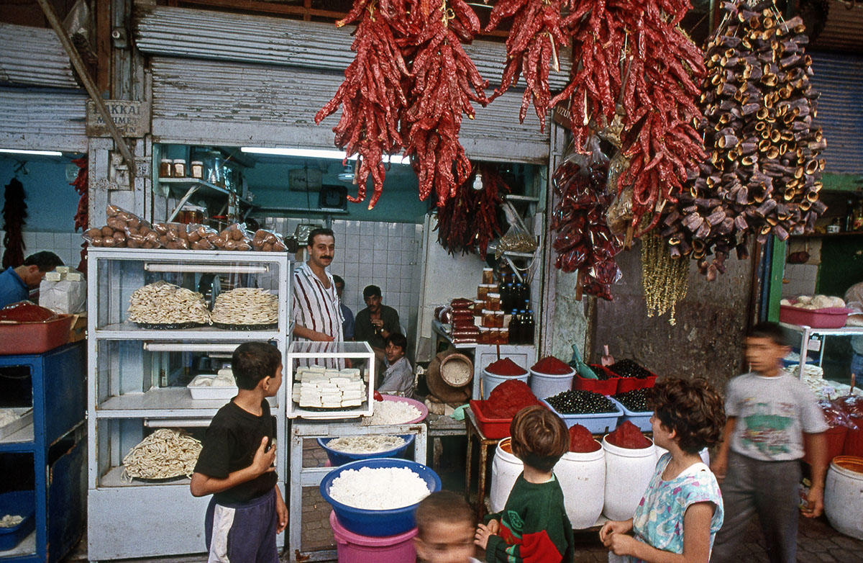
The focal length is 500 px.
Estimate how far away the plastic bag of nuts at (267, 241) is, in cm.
346.5
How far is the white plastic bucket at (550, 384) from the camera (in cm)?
429.7
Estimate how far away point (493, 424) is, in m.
3.75
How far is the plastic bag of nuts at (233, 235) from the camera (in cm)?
342.4
